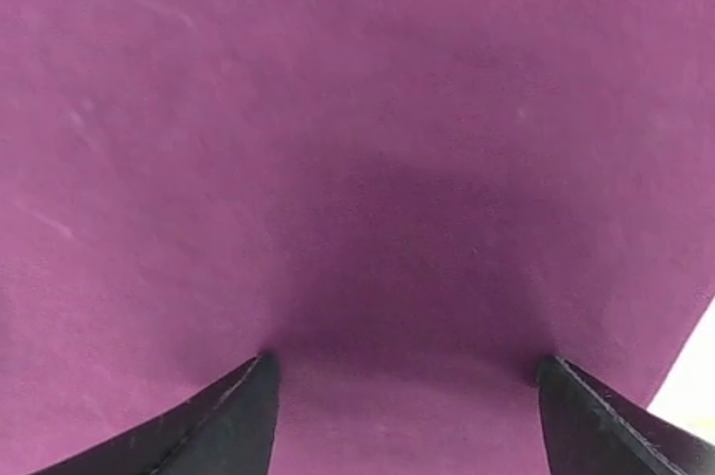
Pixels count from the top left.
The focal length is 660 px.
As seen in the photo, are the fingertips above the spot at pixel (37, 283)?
no
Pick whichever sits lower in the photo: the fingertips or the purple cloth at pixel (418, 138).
the fingertips
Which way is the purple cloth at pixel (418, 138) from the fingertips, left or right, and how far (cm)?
0.2 right
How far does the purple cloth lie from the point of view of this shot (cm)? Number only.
11.8
